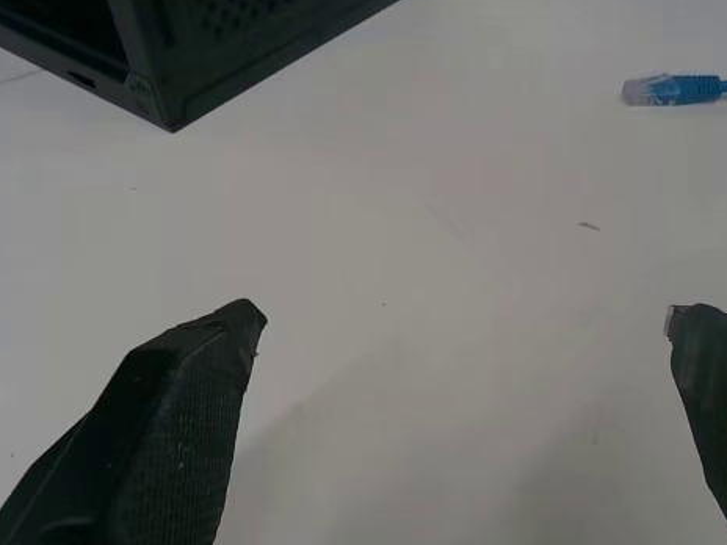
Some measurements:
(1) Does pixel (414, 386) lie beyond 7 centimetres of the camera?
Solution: Yes.
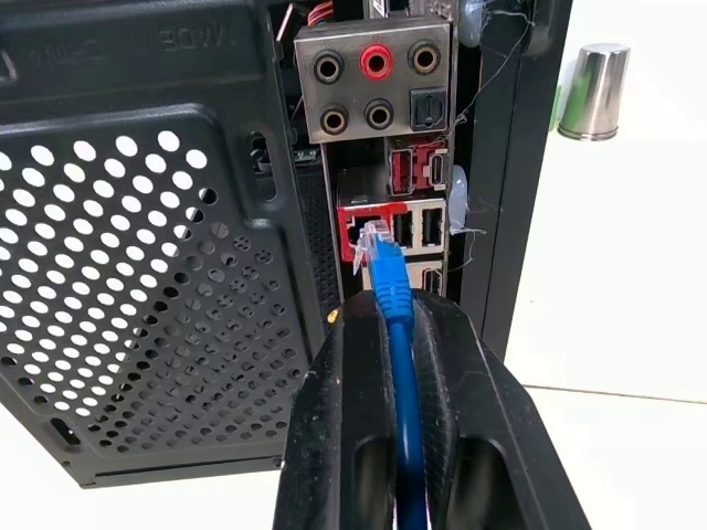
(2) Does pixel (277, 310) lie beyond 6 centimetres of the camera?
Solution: Yes.
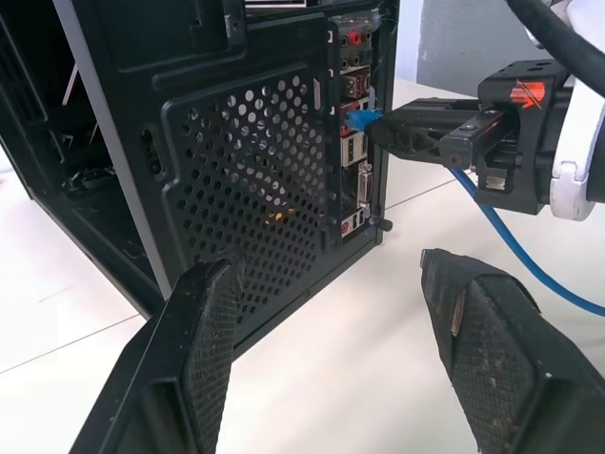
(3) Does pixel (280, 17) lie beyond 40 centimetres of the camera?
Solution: No.
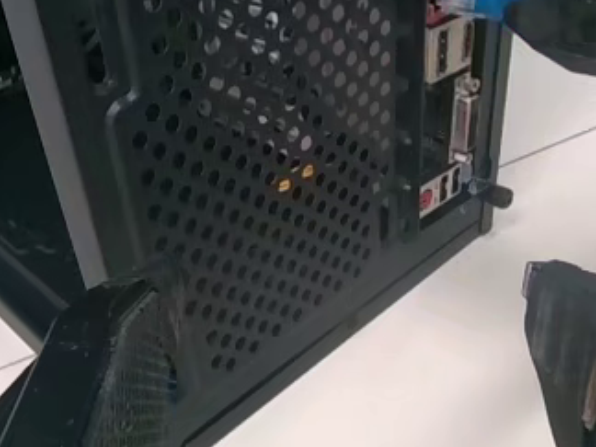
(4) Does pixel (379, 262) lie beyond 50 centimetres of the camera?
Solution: No.
